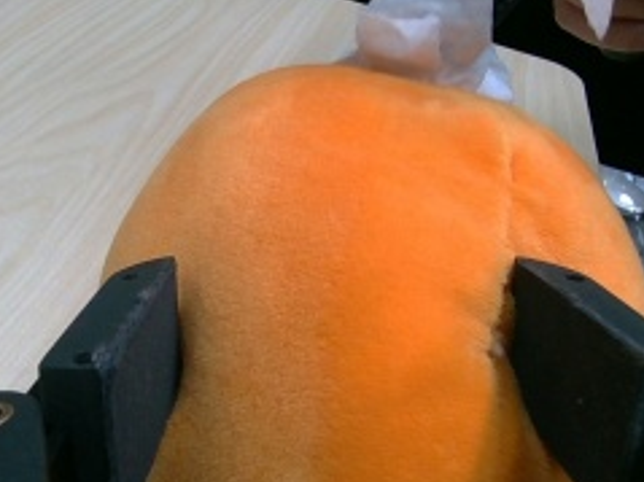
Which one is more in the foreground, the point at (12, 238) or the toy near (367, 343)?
the toy near (367, 343)
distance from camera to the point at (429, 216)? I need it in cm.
around 9.9 cm
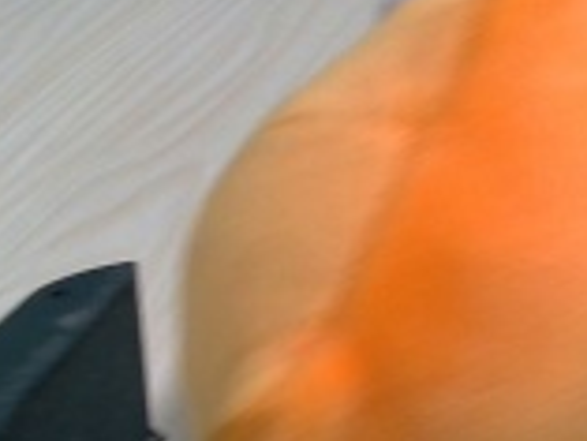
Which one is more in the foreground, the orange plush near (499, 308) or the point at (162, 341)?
the orange plush near (499, 308)
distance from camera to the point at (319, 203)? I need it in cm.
around 11.6 cm
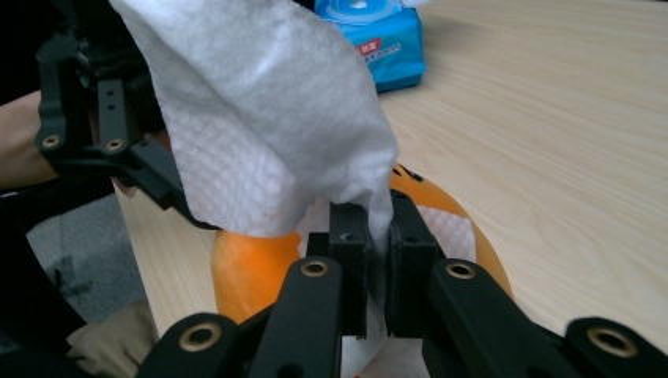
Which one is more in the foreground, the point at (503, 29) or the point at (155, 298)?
the point at (155, 298)
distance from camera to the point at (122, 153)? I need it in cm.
around 13.2 cm
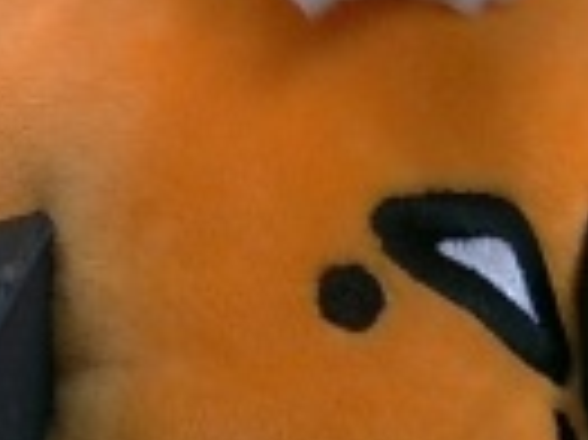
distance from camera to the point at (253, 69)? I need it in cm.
around 8.8 cm
